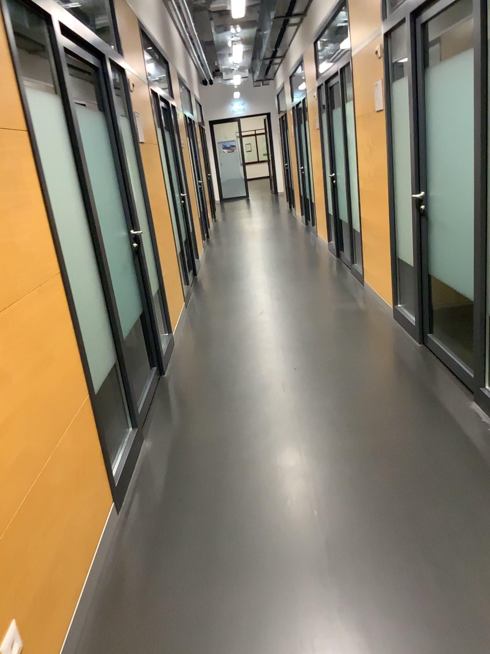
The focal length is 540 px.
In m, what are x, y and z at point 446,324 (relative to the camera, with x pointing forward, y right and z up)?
(4.00, 1.49, -0.03)

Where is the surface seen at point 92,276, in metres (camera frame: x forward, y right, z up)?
(2.51, -0.70, 0.20)

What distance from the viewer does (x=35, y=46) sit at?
3953 mm

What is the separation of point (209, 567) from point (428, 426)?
4.35 feet

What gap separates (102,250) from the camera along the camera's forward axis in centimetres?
264

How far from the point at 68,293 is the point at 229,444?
1168 millimetres

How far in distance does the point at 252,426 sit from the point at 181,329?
6.45 ft

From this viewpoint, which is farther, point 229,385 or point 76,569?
point 229,385

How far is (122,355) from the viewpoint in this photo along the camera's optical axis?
365cm

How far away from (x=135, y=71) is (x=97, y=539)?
130 inches

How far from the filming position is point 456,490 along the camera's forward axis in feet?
7.20

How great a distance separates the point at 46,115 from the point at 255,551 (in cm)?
185

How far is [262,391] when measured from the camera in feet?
11.0

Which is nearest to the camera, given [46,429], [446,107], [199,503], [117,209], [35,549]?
[35,549]

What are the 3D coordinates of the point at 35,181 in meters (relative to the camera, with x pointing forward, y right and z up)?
(1.90, -0.73, 0.48)

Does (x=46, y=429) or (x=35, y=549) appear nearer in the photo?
(x=35, y=549)

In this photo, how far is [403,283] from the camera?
13.0ft

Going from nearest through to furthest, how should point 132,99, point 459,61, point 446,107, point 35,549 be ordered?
point 35,549 → point 459,61 → point 446,107 → point 132,99

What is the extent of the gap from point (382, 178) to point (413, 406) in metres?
2.03

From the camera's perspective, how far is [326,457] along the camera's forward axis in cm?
255

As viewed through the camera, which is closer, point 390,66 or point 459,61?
point 459,61

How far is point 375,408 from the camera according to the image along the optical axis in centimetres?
295

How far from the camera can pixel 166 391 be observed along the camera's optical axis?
11.5 ft
